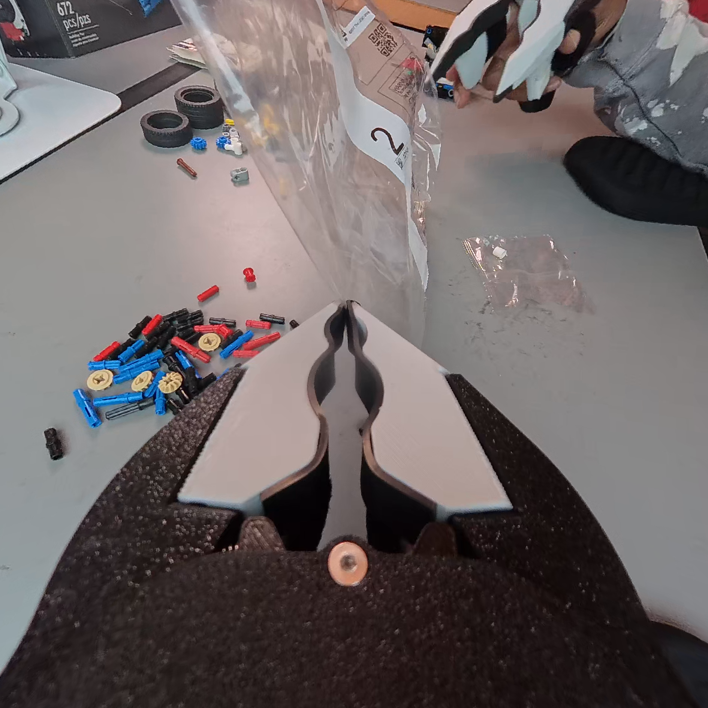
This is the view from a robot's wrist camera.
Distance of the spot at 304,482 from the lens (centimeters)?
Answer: 7.0cm
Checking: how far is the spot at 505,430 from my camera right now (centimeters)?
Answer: 8.1cm
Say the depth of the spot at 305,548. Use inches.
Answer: 6.5in
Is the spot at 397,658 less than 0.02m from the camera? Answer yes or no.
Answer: no
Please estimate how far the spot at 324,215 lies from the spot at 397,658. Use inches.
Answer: 5.5in
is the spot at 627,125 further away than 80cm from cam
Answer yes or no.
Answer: no
